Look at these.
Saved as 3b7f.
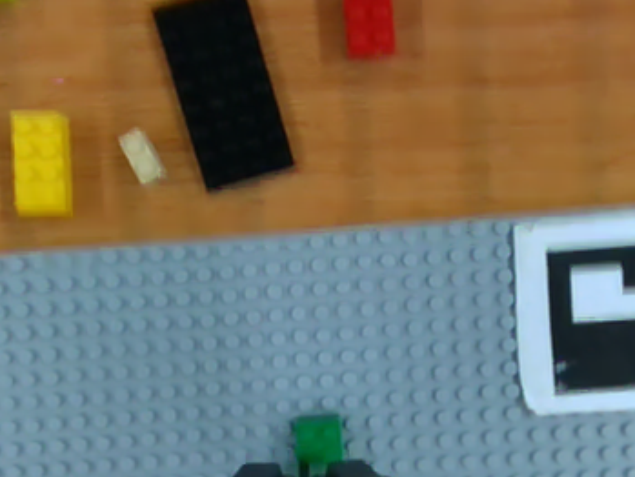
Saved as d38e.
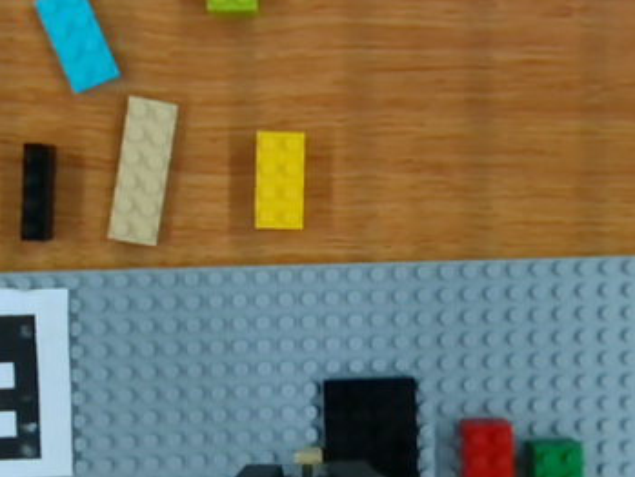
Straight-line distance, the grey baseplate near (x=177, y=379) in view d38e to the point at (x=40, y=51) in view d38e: 11.9 cm.
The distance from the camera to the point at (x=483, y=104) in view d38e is 28.2 cm.
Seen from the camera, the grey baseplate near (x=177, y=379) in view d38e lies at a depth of 28.3 cm.
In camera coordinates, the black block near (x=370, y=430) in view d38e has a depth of 27.9 cm.
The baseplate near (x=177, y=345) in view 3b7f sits 28.6 cm from the camera.
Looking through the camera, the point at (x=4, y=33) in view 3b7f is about 28.4 cm away.
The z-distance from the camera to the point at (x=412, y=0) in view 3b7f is 28.2 cm.
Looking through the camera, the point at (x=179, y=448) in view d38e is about 28.4 cm away.
